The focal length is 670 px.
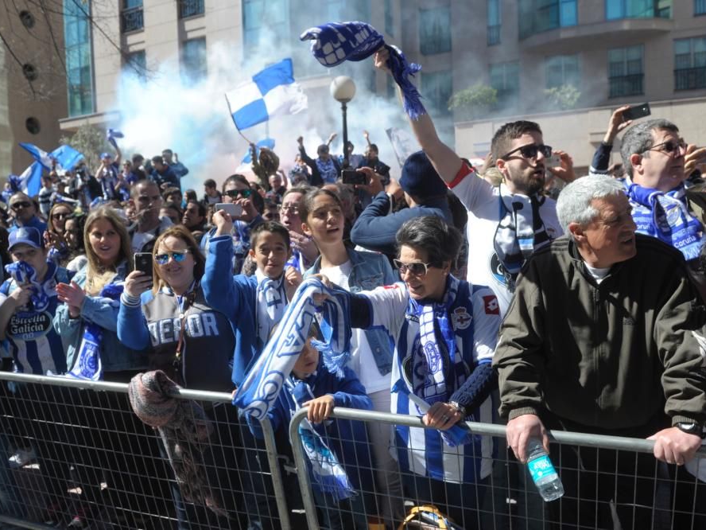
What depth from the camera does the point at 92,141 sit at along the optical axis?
2865cm

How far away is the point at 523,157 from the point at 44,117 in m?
36.5

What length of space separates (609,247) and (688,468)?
34.6 inches

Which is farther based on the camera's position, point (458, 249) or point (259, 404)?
point (458, 249)

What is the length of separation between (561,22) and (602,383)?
30248mm

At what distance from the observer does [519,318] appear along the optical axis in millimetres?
2580

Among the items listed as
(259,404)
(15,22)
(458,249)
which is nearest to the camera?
(259,404)

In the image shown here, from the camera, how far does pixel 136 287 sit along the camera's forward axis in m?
3.61

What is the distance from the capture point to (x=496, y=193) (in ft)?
11.3

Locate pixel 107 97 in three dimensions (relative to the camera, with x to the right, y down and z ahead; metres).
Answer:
(-11.20, -7.65, 30.88)

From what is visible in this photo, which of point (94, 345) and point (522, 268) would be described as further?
point (94, 345)

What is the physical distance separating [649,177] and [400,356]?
160cm

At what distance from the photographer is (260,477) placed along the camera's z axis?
318cm

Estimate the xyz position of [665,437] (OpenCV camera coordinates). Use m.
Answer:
(1.02, 0.56, 2.18)

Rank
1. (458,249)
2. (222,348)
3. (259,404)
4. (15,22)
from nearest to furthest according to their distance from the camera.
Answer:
(259,404), (458,249), (222,348), (15,22)

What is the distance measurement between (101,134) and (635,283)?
30.0 meters

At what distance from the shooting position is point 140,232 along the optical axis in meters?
6.68

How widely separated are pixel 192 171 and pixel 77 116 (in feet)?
30.9

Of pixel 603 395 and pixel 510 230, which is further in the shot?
pixel 510 230

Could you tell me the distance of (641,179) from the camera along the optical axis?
3.43 m

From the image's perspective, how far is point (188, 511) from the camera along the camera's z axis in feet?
11.2

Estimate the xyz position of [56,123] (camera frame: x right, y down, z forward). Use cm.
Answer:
(-1552, -738, 3536)

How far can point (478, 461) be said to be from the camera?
2825 millimetres
